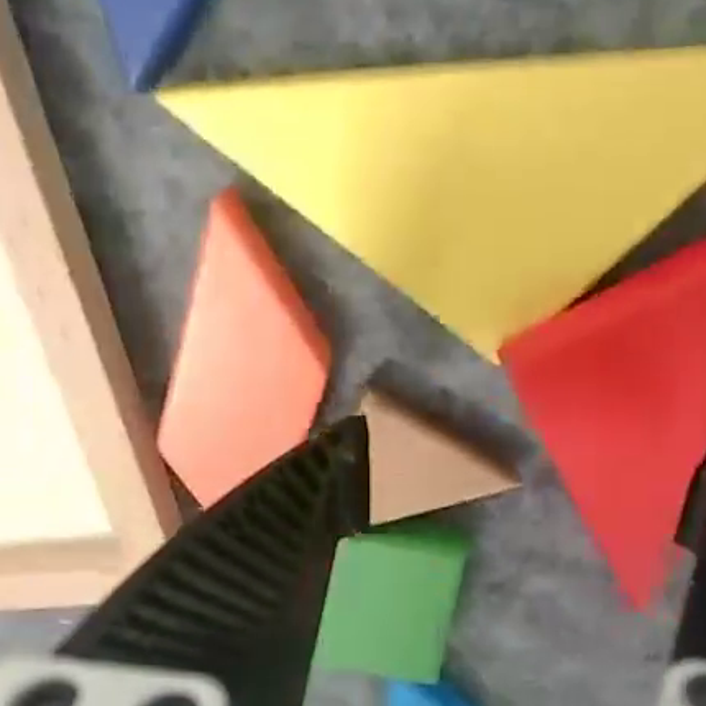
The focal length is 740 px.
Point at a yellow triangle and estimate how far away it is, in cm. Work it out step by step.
Location: (491, 184)
Edge pixels: (498, 61), (517, 331)
Size in the image = sqrt((517 - 498)^2 + (331 - 61)^2) = 271 px
Actual size: about 4.4 cm
Distance from the camera = focal length * actual size / size in the image = 740 * 4.4 / 271 = 12.0 cm
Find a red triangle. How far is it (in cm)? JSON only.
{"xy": [670, 363], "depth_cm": 12.6}
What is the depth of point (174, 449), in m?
0.139
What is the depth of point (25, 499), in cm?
15.5
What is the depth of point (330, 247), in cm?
12.9
